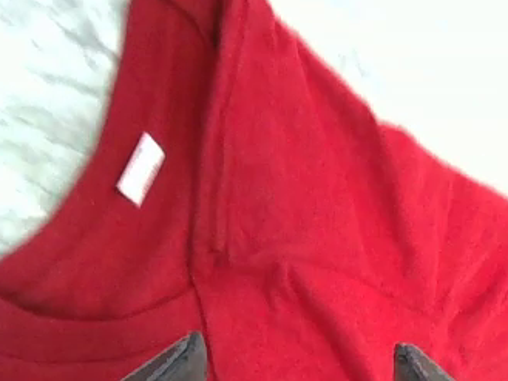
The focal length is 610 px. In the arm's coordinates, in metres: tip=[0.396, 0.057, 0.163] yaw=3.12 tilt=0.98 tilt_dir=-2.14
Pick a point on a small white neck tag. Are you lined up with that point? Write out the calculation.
Small white neck tag: pixel (141, 165)
Spot straight below the gripper: (109, 297)
Error right in the picture ~ 0.015 m
Error up in the picture ~ 0.056 m
Picture right, in the arm's axes = (cos(yaw), sin(yaw)) = (cos(3.12), sin(3.12)) = (-1.000, 0.022)
Picture up, in the arm's axes = (-sin(yaw), cos(yaw)) = (-0.022, -1.000)
Move = error right * picture right + error up * picture up = 0.015 * (-1.000, 0.022) + 0.056 * (-0.022, -1.000) = (-0.016, -0.056) m
New position = tip + move = (0.396, 0.057) + (-0.016, -0.056) = (0.380, 0.001) m
Distance to move = sqrt((-0.016)**2 + (-0.056)**2) = 0.058 m
Lined up (within 0.02 m)? 0.058 >= 0.02, so no
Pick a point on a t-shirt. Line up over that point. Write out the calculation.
T-shirt: pixel (340, 310)
Spot straight below the gripper: (109, 297)
Error right in the picture ~ 0.127 m
Error up in the picture ~ -0.016 m
Picture right, in the arm's axes = (cos(yaw), sin(yaw)) = (cos(3.12), sin(3.12)) = (-1.000, 0.022)
Picture up, in the arm's axes = (-sin(yaw), cos(yaw)) = (-0.022, -1.000)
Move = error right * picture right + error up * picture up = 0.127 * (-1.000, 0.022) + (-0.016) * (-0.022, -1.000) = (-0.127, 0.019) m
New position = tip + move = (0.396, 0.057) + (-0.127, 0.019) = (0.269, 0.076) m
Distance to move = sqrt((-0.127)**2 + 0.019**2) = 0.128 m
Lined up to begin with (within 0.02 m)? 0.128 >= 0.02, so no
